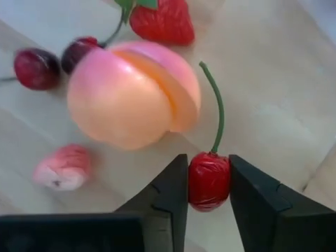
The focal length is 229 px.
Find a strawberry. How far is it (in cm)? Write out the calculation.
Pixel: (162, 20)
Endpoints: (128, 22), (191, 22)
Apparent size = 191 - 128 = 63 px
Real size ≈ 3.2 cm
Depth = focal length * real size / apparent size = 229 * 3.2 / 63 = 11.6 cm
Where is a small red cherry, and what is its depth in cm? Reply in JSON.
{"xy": [209, 180], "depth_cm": 10.1}
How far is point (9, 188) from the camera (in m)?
0.14
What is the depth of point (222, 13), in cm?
13.5
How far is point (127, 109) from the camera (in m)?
0.09
